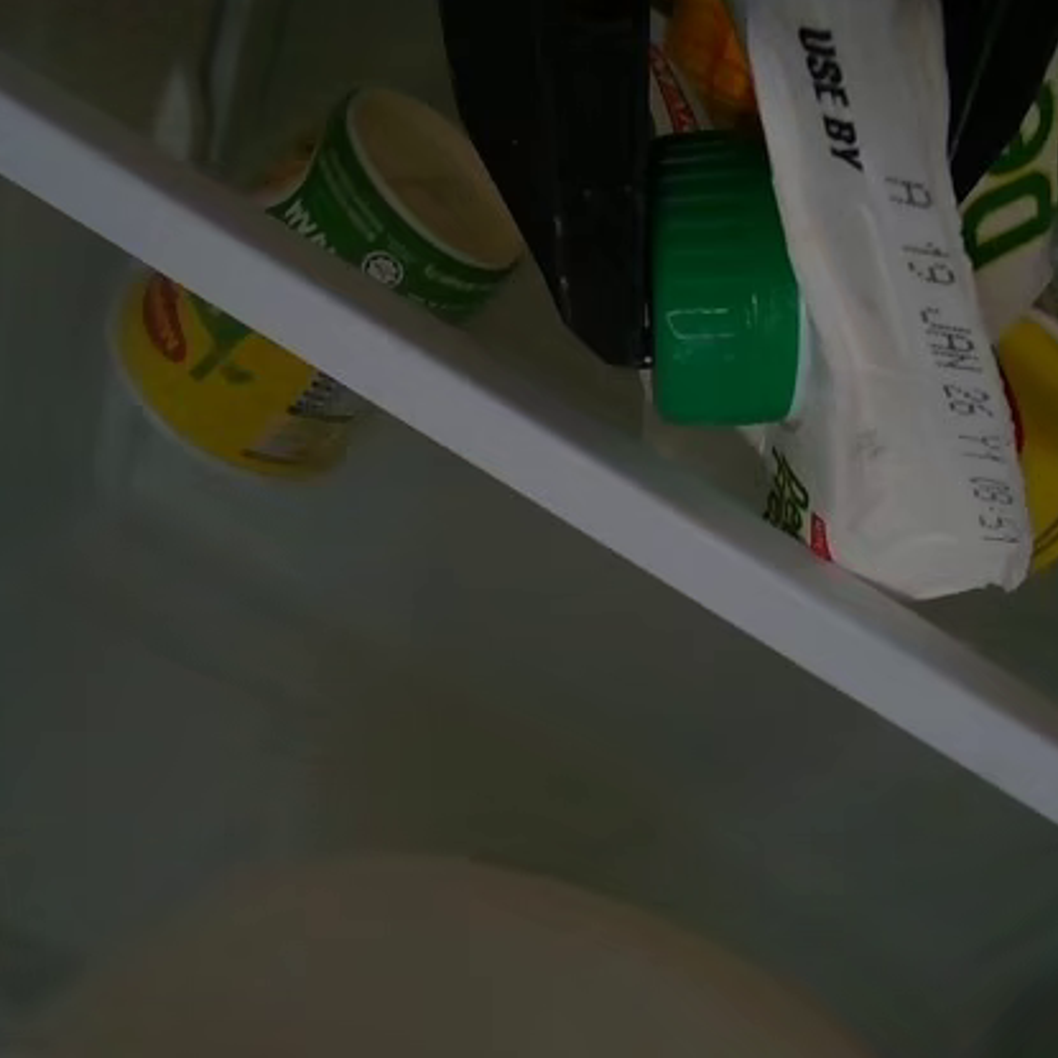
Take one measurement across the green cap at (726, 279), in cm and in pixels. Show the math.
Real span: about 2.5 cm
Edges: (724, 133), (729, 423)
Apparent span = sqrt((729 - 724)^2 + (423 - 133)^2) = 290 px
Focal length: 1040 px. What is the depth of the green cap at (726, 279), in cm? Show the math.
Distance = focal length * real span / apparent span = 1040 * 2.5 / 290 = 9.0 cm
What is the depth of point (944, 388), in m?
0.080
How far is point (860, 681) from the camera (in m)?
0.111
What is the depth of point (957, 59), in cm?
7.4
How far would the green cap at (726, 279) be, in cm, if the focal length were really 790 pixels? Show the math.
Distance = focal length * real span / apparent span = 790 * 2.5 / 290 = 6.8 cm
